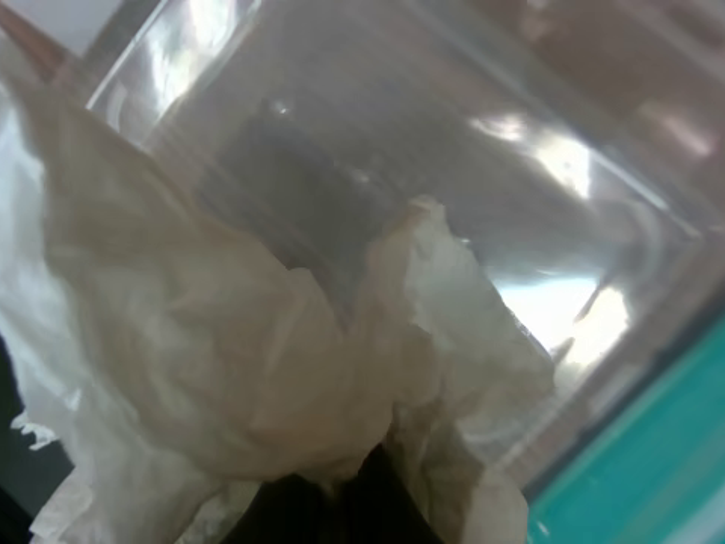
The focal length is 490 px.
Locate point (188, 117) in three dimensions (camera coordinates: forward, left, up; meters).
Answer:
(0.261, 0.095, 0.084)

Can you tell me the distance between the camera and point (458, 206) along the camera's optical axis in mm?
252

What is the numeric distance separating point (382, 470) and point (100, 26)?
0.954ft

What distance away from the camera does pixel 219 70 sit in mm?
260

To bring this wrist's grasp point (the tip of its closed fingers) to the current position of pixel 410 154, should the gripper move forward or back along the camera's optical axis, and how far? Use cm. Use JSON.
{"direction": "forward", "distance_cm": 15.9}

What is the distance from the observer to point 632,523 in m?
0.247

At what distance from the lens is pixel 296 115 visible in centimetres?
25.8

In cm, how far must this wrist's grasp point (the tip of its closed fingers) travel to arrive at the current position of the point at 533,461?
18.7

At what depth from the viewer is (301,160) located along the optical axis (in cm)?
25.7

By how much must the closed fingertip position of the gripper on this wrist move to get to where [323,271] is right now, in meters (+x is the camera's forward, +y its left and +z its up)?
(0.161, 0.014, 0.034)

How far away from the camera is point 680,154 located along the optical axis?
0.246 meters

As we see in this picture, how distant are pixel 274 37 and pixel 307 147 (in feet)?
0.204

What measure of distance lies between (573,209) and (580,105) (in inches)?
2.03

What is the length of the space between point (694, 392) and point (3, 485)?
0.371m

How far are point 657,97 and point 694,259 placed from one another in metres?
0.081

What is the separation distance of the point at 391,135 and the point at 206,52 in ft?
0.364

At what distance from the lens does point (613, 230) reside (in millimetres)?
247

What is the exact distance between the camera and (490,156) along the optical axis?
25.1 cm

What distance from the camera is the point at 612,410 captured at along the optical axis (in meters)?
0.241

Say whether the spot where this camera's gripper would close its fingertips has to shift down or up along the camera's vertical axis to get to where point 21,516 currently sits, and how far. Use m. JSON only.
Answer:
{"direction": "down", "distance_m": 0.106}

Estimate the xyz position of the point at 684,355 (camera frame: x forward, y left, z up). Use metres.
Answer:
(0.238, -0.152, -0.040)

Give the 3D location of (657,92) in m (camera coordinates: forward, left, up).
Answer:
(0.248, -0.145, 0.088)
